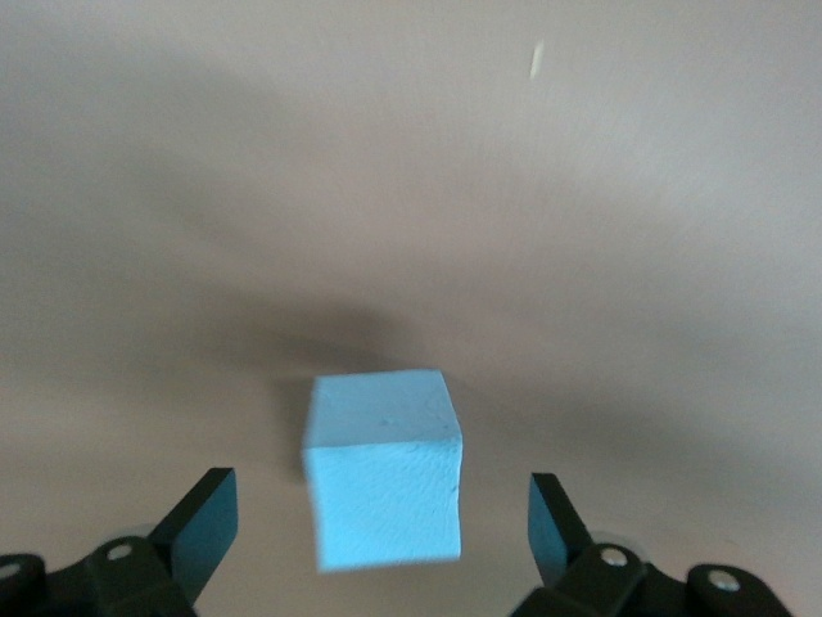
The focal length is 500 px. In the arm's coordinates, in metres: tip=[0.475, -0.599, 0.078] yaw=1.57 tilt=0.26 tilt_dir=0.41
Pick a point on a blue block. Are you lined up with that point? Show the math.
Blue block: at (384, 469)
Where the gripper would land: (383, 502)
Offset right in the image ≈ 0.001 m
Offset up in the image ≈ 0.017 m
Image right, in the arm's axes = (cos(yaw), sin(yaw)) = (cos(1.57), sin(1.57)) = (0.001, 1.000)
Image up, in the arm's axes = (-sin(yaw), cos(yaw)) = (-1.000, 0.001)
Move = offset right × image right + offset up × image up = 0.001 × (0.001, 1.000) + 0.017 × (-1.000, 0.001) = (-0.017, 0.001) m
New position = tip + move = (0.475, -0.599) + (-0.017, 0.001) = (0.458, -0.598) m
Distance to move = √((-0.017)² + 0.001²) = 0.017 m
Lined up (within 0.02 m)? 0.017 < 0.02, so yes
